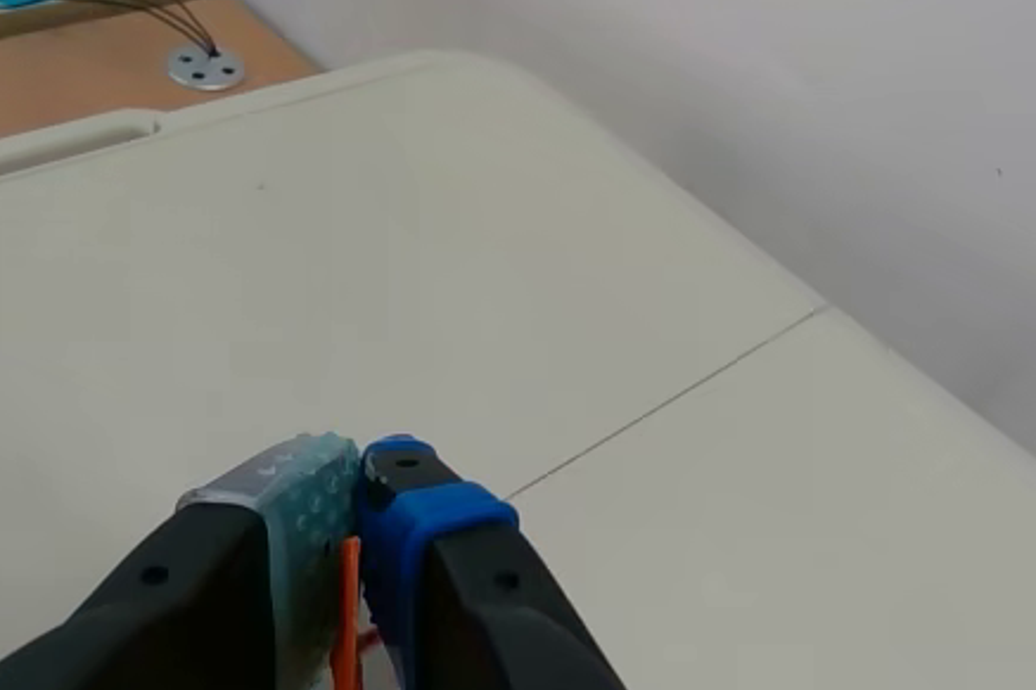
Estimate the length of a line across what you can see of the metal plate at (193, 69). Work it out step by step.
Physical size ≈ 7.5 cm
Edge pixels: (166, 62), (246, 76)
Apparent size = √((246 - 166)² + (76 - 62)²) = 81 px
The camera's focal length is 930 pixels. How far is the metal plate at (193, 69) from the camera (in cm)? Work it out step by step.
Distance from the camera = focal length × physical size / apparent size = 930 × 7.5 / 81 = 86.1 cm
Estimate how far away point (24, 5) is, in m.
0.86
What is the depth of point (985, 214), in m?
0.51
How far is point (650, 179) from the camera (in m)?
0.49
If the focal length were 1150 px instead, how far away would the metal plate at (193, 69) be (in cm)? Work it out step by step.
Distance from the camera = focal length × physical size / apparent size = 1150 × 7.5 / 81 = 106.5 cm
